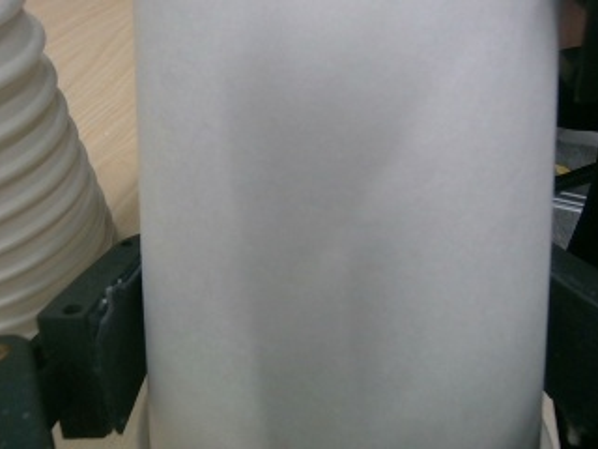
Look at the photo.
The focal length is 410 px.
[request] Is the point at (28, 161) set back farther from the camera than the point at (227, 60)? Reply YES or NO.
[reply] YES
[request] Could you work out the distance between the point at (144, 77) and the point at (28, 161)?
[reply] 9 cm
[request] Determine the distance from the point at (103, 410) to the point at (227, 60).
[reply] 6 cm
